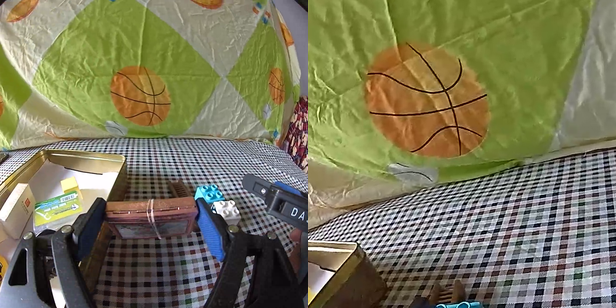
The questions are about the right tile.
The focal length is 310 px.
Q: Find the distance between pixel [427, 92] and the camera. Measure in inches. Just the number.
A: 14.7
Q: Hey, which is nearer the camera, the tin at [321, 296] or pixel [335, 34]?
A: tin at [321, 296]
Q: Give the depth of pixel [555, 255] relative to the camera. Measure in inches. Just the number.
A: 9.0
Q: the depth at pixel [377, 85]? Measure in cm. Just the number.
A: 38.5
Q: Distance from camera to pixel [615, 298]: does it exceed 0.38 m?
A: no
